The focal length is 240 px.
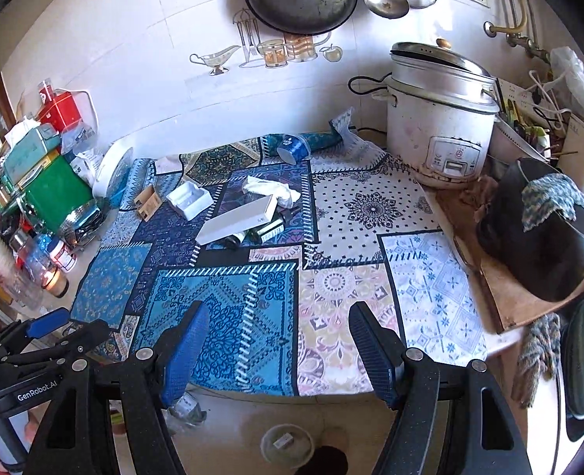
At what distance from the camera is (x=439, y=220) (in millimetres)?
379

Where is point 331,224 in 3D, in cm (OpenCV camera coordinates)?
(6.7, -2.2, 40.6)

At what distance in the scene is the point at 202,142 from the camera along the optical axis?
0.61 m

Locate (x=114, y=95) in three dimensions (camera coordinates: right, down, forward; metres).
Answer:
(-0.505, -0.424, 0.465)

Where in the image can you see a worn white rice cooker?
[440,135]

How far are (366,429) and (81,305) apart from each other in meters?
1.00

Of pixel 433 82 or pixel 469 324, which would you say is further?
pixel 433 82

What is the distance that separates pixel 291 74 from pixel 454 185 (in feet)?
1.43

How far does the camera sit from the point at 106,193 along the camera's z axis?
1.676ft

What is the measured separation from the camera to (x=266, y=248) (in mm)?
390

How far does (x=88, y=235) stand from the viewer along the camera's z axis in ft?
1.43

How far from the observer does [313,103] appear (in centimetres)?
53.7

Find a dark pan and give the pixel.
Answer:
(299, 6)

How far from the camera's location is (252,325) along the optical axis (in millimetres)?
297

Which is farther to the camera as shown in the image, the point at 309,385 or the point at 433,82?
the point at 433,82

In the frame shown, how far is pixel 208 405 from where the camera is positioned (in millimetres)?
816

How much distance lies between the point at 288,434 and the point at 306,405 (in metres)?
0.16

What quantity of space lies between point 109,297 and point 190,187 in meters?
0.31

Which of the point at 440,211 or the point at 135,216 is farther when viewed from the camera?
the point at 135,216
